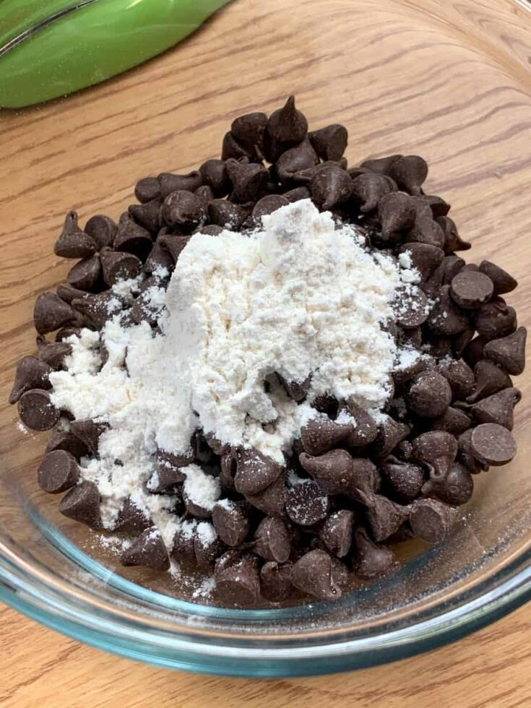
Prompt: Judging by the image, how wide do you think the pile of chocolate chip at x=328, y=454 is, in metres? Number only.
Response: 0.114

Prompt: will need to grip the chocolate chip at x=238, y=582, how wide is it
Measure in metres. Number only.
Response: 0.011

Prompt: How far back from the lens is the white flour, in metres? Number only.
Response: 0.246

Prompt: Work out how far the chocolate chip at x=238, y=582 is from the camera's viewpoint. Measure in metres. Number only.
Response: 0.243

Prompt: How far is the pile of chocolate chip at x=328, y=454 from where the picture was taken, in metres? Number only.
Response: 0.243

